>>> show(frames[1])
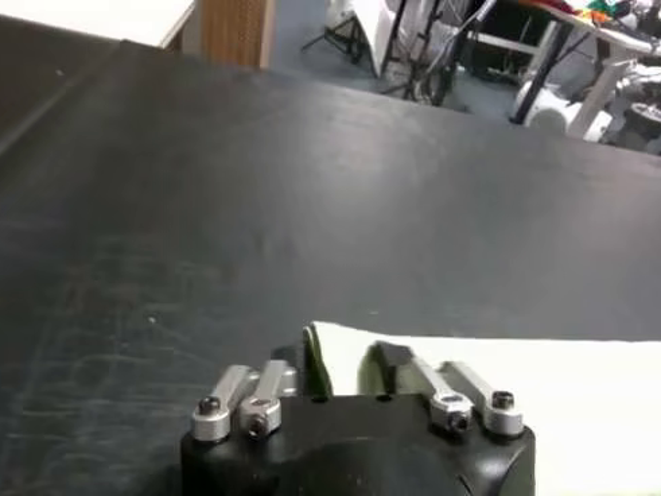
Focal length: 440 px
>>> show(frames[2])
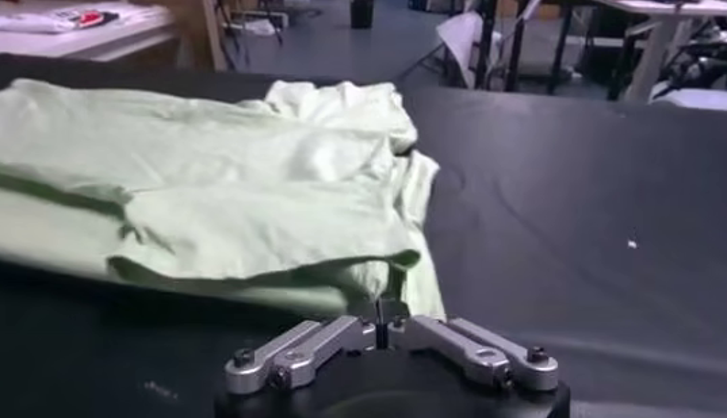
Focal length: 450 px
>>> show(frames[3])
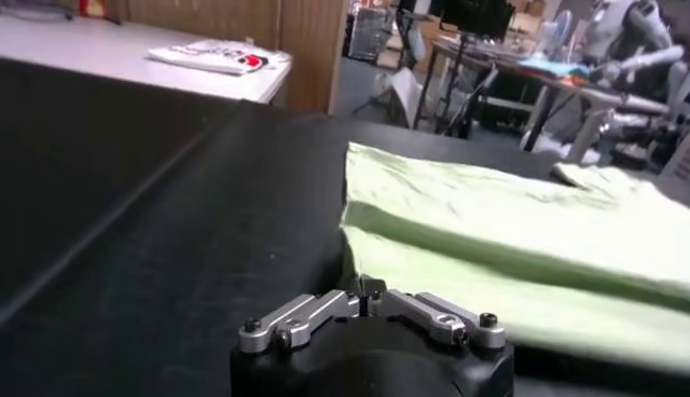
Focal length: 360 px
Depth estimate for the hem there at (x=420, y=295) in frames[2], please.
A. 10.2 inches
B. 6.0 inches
A

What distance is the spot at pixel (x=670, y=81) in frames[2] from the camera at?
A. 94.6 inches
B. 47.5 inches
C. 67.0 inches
C

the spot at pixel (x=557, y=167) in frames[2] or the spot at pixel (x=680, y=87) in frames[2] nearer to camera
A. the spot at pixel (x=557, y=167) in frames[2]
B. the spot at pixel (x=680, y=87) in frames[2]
A

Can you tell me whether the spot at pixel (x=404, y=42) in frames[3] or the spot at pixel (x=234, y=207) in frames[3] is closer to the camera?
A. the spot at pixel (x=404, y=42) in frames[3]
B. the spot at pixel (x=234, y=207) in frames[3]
B

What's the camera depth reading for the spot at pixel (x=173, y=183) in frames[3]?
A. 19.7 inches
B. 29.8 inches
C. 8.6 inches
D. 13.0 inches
D

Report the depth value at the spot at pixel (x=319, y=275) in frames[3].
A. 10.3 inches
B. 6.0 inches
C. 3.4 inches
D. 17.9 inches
A

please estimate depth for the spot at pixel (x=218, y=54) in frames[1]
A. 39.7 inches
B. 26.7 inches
A

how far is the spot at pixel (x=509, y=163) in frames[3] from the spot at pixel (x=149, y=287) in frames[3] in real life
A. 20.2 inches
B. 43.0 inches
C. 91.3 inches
A

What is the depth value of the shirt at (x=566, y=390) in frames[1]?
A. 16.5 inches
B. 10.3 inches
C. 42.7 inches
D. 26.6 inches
B

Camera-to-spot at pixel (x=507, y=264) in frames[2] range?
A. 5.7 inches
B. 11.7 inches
B

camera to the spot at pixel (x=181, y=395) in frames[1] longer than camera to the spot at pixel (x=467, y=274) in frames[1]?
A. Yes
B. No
B

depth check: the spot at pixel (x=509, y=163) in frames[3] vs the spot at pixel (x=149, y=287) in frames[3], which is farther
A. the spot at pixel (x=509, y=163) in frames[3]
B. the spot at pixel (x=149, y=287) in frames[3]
A

